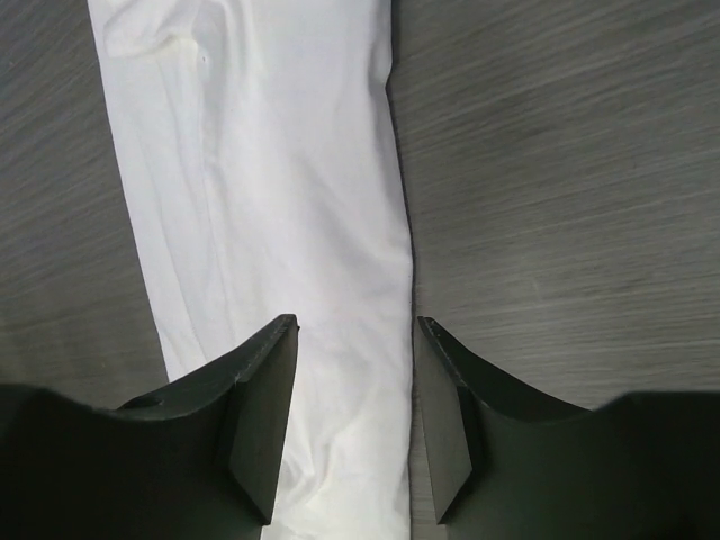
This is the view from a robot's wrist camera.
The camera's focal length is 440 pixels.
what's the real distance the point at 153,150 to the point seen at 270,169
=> approx. 4.0 inches
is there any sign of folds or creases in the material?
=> yes, there are some
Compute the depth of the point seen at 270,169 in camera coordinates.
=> approx. 10.2 inches
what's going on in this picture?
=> a long piece of white fabric lies on a grey wood-grain surface, with two dark gripper fingers reaching in from the bottom corners.
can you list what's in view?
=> white fabric, grey wood-grain surface, two dark gripper fingers
